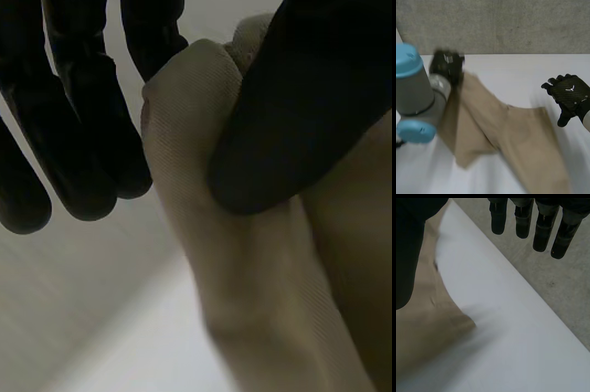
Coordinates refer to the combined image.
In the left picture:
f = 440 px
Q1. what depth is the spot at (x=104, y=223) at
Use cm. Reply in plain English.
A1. Measured from the camera, the spot at (x=104, y=223) is 62.9cm away.

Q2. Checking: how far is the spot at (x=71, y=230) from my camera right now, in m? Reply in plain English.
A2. The distance between the lens and the spot at (x=71, y=230) is 0.611m.

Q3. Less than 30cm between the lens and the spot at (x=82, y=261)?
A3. no

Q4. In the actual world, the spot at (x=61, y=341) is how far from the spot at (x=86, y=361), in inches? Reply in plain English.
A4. The actual distance between the spot at (x=61, y=341) and the spot at (x=86, y=361) is close to 2.1in.

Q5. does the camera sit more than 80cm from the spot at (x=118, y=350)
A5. no

